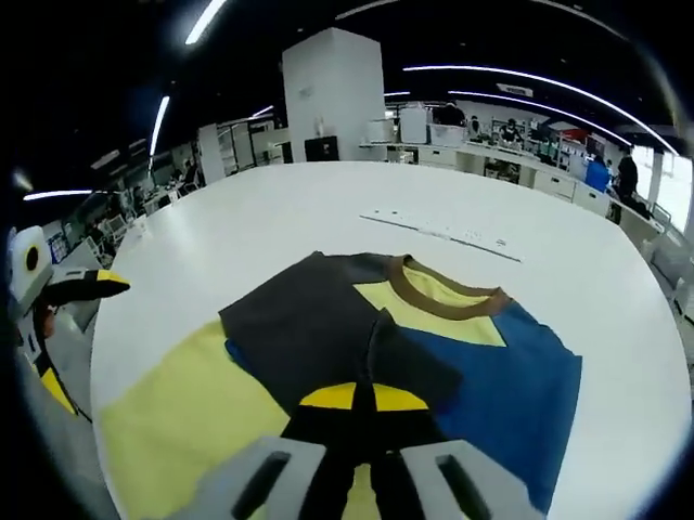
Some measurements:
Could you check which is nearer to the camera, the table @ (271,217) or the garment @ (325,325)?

The garment.

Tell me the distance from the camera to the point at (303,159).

~267.4 cm.

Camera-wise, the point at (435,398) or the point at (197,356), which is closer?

The point at (435,398).

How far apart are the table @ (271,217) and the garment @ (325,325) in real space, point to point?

~36.2 cm.

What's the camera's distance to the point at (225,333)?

~20.0 cm.

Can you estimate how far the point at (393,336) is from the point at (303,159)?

~305.9 cm.

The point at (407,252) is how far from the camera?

~30.2 cm.

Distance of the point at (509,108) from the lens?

~370.5 cm.

